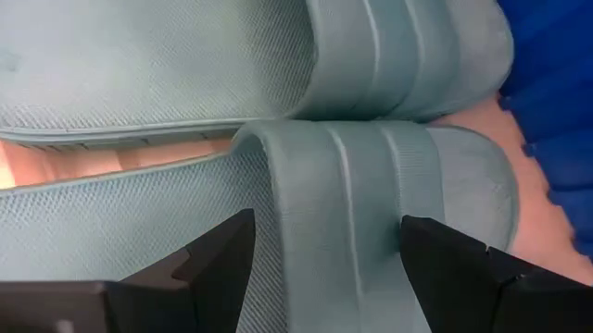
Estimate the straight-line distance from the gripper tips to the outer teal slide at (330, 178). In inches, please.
About 0.7 inches
